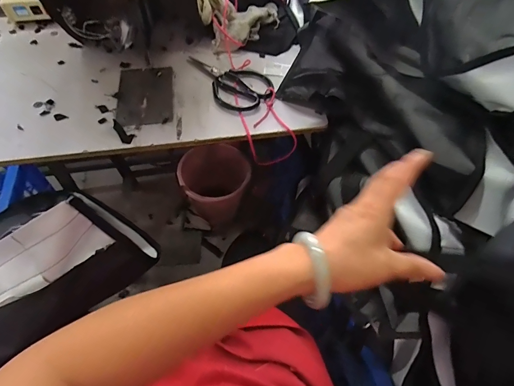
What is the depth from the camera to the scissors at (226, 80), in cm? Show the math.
Edges: (189, 60), (269, 79)
Actual size parallel to the image plane ≈ 15.0 cm
Size in pixels = √((269 - 189)² + (79 - 60)²) = 82 px
Focal length ≈ 330 px
Distance from the camera = focal length × actual size / size in pixels = 330 × 15.0 / 82 = 60.4 cm
